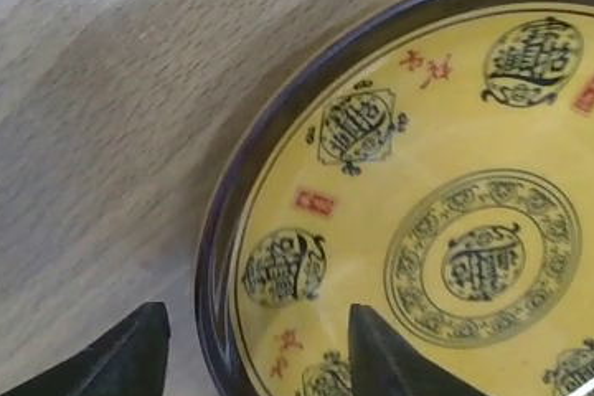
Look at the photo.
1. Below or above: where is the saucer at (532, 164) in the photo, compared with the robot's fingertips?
above
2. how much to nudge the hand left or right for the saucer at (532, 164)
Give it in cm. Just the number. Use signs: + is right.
+6.9
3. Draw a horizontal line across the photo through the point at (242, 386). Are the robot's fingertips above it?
yes
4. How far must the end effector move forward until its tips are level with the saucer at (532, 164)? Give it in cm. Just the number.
3.8
